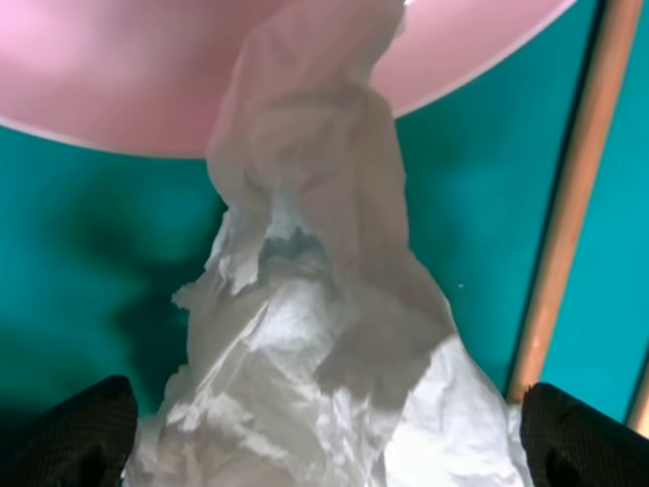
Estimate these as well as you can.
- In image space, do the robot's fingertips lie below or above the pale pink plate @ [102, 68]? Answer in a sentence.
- In the picture, the robot's fingertips are below the pale pink plate @ [102, 68].
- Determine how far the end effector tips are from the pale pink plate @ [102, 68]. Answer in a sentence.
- The gap between the jaw tips and the pale pink plate is about 0.082 m.
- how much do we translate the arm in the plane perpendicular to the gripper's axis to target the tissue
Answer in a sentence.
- The planar move that aligns the end effector with the tissue is 0.002 m to the left and 0.010 m up.
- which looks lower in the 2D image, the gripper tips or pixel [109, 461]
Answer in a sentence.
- In the 2D image, pixel [109, 461] appears lower than the gripper tips.
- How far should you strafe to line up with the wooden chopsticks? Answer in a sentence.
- The off-center distance of the wooden chopsticks from the gripper centerline is 0.064 m to the right.
